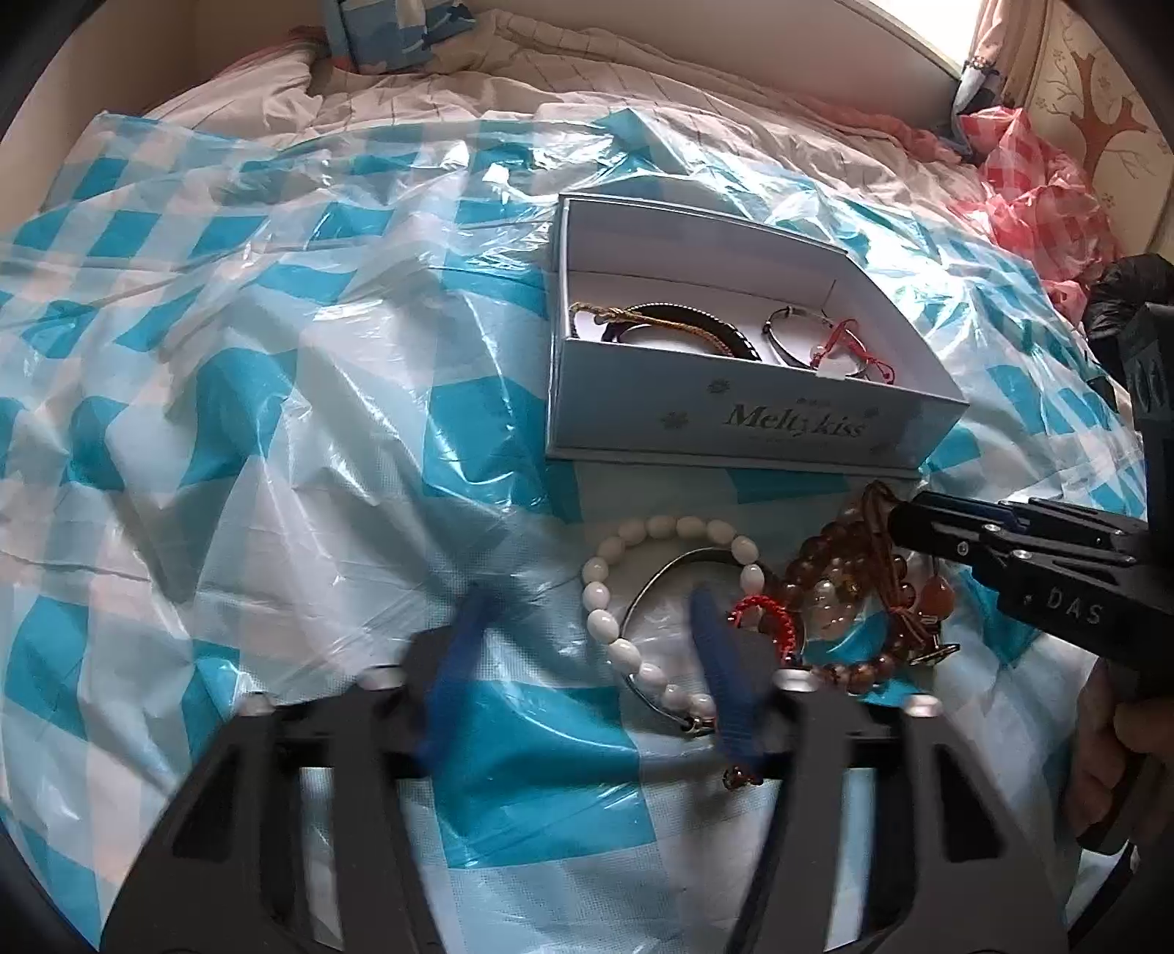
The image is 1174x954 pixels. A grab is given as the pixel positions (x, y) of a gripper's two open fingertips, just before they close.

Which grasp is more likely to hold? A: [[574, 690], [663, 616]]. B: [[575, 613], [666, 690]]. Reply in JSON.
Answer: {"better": "A", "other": "slips"}

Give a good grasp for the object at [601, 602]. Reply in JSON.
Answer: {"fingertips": [[589, 674], [653, 631]]}

